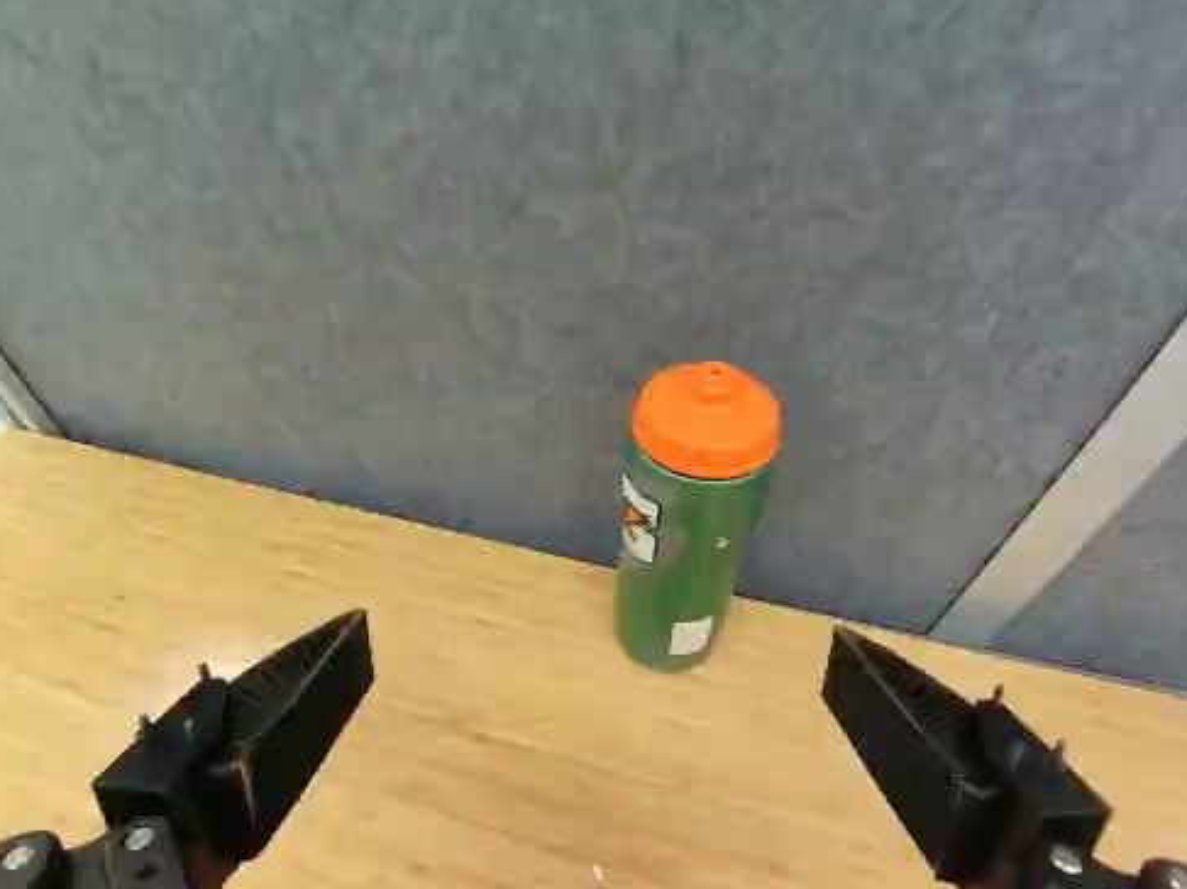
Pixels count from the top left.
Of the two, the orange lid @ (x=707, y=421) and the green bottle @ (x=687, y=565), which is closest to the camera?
orange lid
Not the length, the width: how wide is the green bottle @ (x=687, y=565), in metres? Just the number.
0.067
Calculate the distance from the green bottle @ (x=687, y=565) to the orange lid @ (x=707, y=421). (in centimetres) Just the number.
8.5
